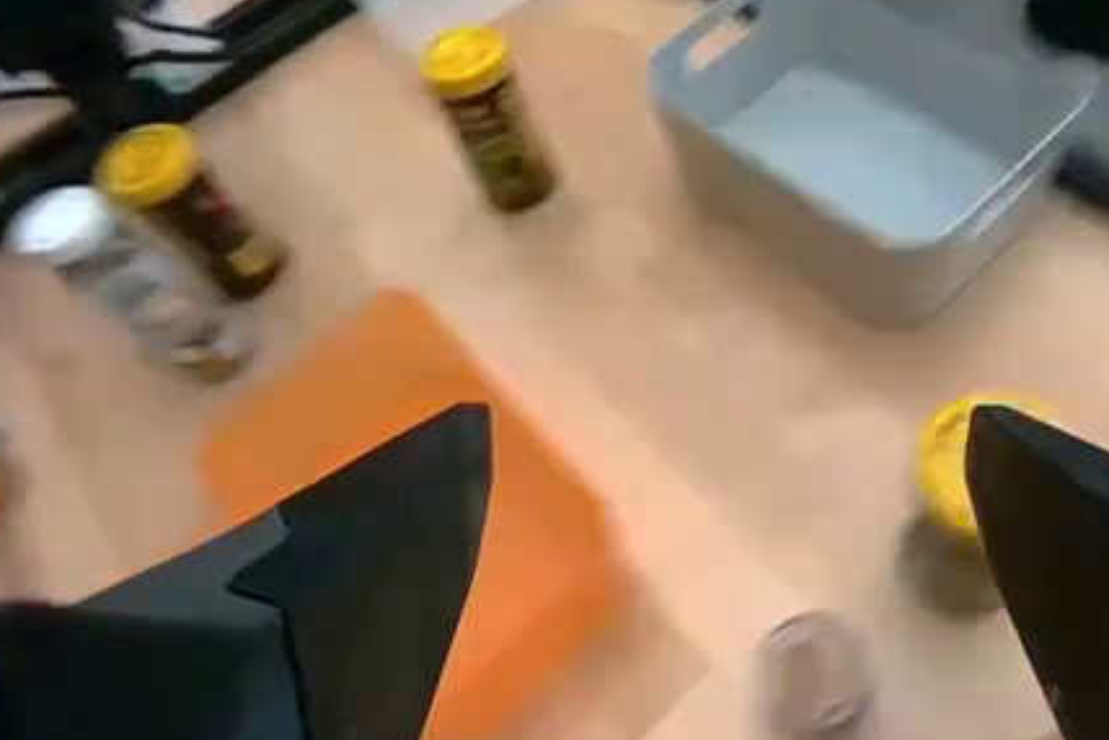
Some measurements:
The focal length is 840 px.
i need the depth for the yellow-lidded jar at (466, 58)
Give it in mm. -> 438 mm
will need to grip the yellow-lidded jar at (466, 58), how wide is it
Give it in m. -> 0.039 m
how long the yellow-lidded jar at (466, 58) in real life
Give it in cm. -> 10.9 cm
